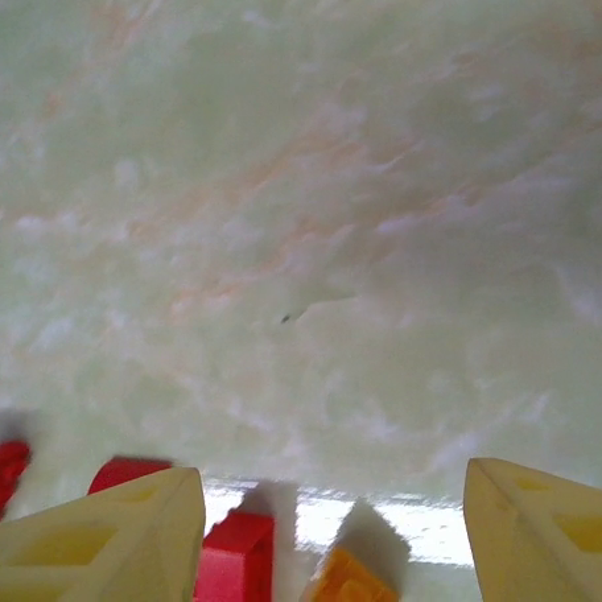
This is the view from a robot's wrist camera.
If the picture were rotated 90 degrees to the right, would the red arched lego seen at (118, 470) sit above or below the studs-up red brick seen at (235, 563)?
above
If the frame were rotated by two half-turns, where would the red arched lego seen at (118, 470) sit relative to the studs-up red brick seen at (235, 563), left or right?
left
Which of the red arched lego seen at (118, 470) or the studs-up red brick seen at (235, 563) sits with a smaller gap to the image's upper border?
the red arched lego
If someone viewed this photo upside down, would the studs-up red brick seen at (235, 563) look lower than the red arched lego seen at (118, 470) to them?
no
